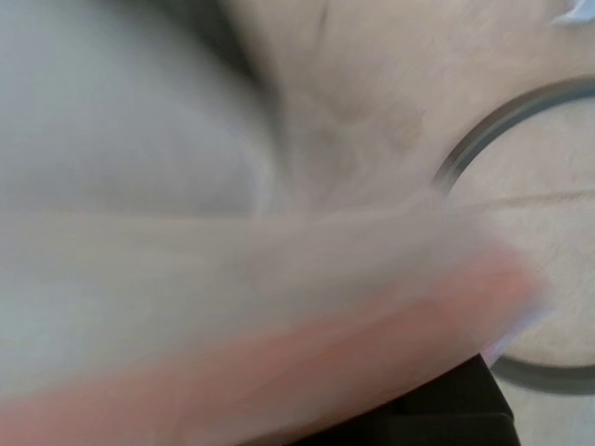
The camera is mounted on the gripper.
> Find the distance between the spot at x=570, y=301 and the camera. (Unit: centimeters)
32.0
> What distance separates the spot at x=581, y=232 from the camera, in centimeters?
30.0
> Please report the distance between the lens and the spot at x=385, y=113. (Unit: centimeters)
29.6
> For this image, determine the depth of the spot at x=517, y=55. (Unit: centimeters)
26.6
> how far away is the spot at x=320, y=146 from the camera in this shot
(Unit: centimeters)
31.0
